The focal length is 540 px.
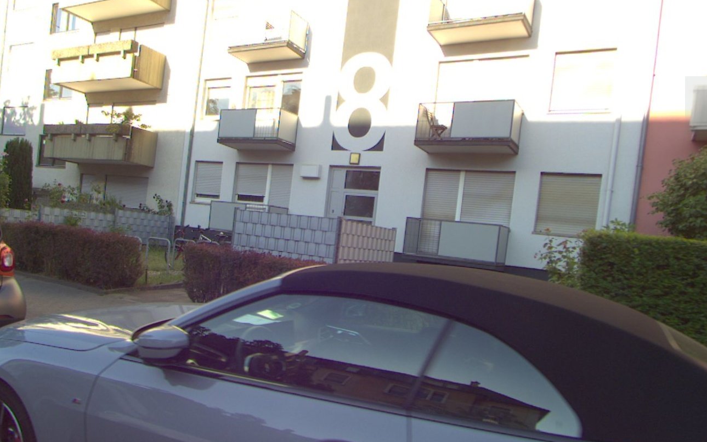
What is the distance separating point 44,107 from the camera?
22.6 m

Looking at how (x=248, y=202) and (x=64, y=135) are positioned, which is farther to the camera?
(x=64, y=135)

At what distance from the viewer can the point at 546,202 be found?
1347 centimetres

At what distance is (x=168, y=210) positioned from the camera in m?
18.9

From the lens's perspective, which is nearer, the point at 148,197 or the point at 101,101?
the point at 148,197

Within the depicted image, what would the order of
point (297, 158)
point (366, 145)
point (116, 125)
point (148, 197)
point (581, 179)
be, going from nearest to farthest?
1. point (581, 179)
2. point (366, 145)
3. point (297, 158)
4. point (116, 125)
5. point (148, 197)

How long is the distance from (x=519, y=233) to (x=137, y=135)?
13.0 metres

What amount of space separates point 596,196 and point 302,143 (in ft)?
26.7

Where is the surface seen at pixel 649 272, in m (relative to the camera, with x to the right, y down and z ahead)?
(2.81, 0.49, 5.46)

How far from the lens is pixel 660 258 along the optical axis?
538 cm

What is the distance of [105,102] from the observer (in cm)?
2086

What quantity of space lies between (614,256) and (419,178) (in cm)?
935

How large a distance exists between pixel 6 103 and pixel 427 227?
2090 cm

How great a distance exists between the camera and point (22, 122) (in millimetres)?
23372

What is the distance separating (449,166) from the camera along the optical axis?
1445 cm

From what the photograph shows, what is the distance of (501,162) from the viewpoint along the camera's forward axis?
13.9m

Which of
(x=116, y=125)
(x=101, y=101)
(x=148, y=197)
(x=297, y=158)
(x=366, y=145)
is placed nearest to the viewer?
(x=366, y=145)

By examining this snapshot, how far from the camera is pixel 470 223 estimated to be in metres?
14.2

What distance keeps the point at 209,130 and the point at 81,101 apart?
7.14m

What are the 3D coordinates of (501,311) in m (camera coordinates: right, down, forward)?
(0.48, 0.29, 1.83)

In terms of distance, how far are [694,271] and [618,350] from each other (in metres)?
4.24

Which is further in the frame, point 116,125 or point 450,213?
point 116,125

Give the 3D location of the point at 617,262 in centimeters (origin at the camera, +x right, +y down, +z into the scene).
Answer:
(254, 40, 552)
